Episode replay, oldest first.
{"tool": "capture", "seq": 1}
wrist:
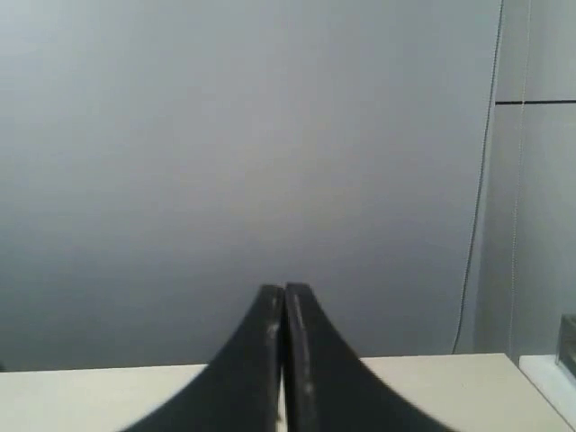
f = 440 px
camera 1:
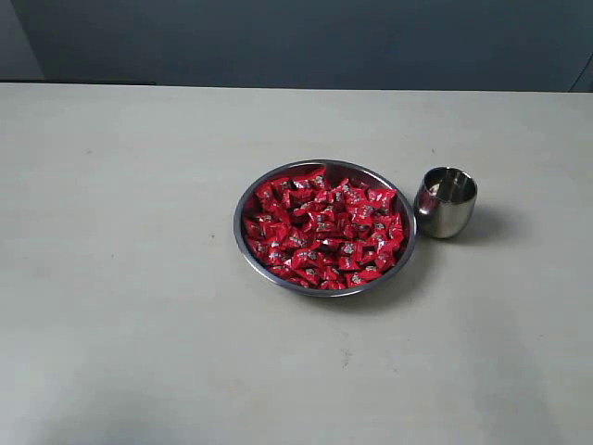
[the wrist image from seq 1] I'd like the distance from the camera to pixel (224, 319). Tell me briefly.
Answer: About 38.8 in from the camera.
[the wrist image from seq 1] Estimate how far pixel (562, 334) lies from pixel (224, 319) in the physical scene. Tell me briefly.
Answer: Estimated: 25.1 in.
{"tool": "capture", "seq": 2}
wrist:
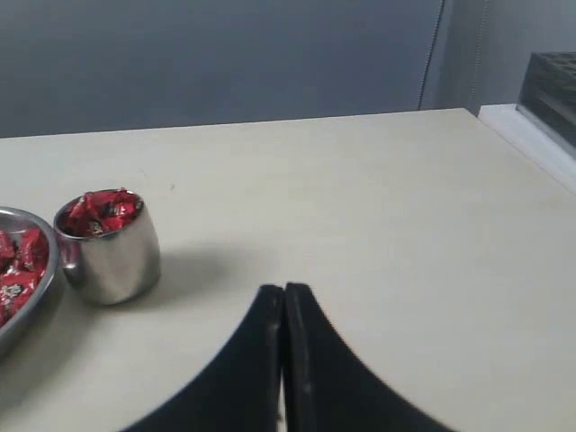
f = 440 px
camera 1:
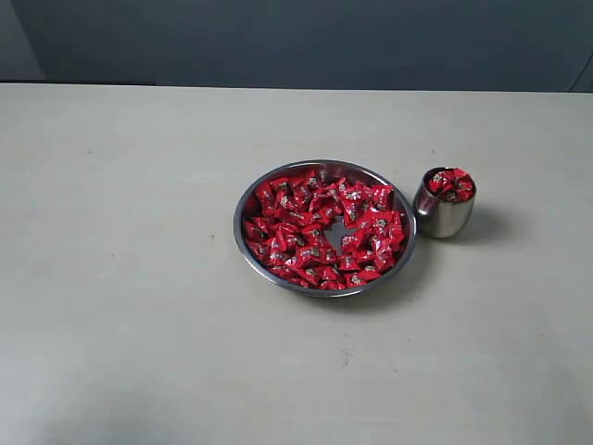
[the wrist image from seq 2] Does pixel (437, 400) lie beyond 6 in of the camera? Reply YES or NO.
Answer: YES.
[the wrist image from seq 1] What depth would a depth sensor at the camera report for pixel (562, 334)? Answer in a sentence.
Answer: It's about 27.0 in away.
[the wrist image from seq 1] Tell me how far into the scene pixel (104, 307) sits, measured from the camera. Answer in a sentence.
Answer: Pixel (104, 307) sits about 38.0 in away.
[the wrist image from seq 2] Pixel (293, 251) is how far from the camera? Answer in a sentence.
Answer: That's 16.7 in.
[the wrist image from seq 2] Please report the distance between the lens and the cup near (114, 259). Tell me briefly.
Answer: Estimated at 13.2 in.
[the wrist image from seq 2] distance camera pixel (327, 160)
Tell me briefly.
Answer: About 22.5 in.
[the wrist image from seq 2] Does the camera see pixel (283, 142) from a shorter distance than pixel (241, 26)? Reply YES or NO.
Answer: YES.
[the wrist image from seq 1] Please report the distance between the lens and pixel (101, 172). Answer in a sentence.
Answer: The camera is 34.7 in from pixel (101, 172).
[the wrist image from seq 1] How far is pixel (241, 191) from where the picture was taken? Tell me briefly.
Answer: 35.6 in from the camera.
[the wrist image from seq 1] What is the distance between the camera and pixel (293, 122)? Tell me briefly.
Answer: About 34.2 in from the camera.
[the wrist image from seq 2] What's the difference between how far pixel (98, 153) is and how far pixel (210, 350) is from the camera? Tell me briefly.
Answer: 10.6 in behind.
